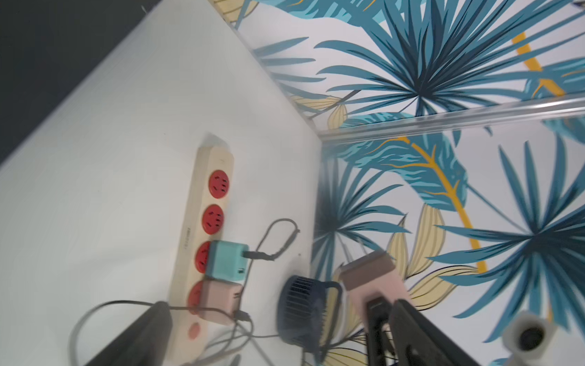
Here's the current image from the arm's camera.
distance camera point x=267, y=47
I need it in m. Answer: 0.457 meters
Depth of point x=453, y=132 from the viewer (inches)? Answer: 24.1 inches
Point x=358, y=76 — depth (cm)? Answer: 51.6 centimeters
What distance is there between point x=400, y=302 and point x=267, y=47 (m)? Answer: 0.477 meters
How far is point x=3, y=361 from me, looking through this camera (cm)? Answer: 16.5 centimeters
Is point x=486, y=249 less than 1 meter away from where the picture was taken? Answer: yes
